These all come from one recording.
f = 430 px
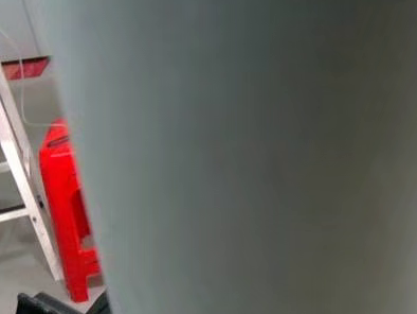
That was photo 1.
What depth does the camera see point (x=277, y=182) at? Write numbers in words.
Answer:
Four centimetres.
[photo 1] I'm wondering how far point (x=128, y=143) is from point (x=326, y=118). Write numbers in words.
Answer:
Two centimetres.
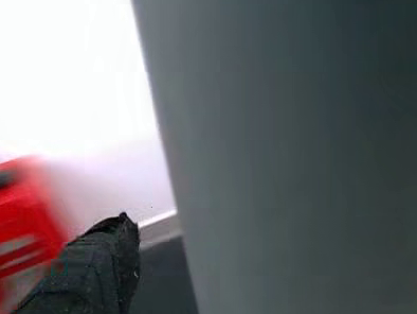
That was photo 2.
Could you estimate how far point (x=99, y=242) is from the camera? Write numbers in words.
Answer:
Nine centimetres.
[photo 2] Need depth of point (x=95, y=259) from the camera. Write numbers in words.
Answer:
Eight centimetres.
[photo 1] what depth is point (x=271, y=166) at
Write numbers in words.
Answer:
Four centimetres.
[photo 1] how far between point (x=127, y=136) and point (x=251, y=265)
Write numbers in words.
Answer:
Two centimetres.
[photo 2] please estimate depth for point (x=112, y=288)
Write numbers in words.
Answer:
Eight centimetres.
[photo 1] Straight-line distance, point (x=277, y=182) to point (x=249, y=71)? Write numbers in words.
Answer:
One centimetre.
